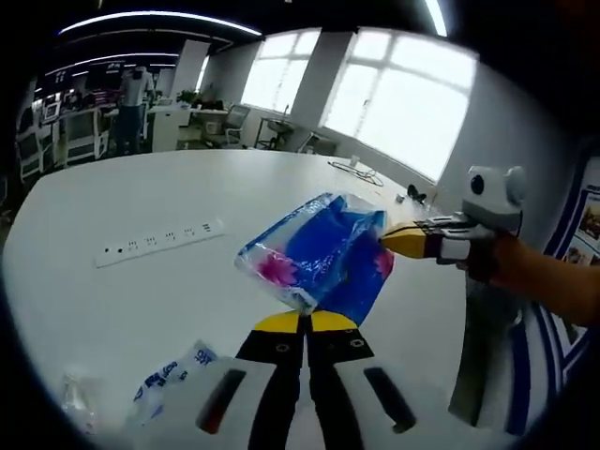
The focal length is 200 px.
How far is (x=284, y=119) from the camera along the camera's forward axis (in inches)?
113.62

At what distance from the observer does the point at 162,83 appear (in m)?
3.16

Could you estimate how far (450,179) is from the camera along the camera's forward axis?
1636mm

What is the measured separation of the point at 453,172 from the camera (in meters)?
1.59

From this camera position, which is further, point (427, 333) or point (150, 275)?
point (427, 333)

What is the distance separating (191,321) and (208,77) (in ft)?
22.05

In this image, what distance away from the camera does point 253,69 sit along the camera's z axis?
10.620 ft

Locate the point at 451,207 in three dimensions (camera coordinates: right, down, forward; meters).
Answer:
(1.567, -0.164, 1.697)

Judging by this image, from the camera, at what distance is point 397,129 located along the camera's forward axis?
6.300 ft

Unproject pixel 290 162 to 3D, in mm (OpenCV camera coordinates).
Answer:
(-80, -312, 990)

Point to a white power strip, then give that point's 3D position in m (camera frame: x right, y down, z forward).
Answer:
[159,242], at (-0.274, 0.036, 0.296)

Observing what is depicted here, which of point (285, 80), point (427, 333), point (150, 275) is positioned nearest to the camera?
point (150, 275)

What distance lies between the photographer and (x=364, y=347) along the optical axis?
2.82 inches

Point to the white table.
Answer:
[141, 300]

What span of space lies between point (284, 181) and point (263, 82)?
3607 millimetres

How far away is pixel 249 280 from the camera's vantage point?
0.31m

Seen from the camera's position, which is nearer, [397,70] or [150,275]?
[150,275]

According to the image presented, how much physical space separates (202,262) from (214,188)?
289 millimetres

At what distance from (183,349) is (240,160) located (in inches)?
29.86

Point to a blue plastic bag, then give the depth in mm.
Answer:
(319,251), 141 mm
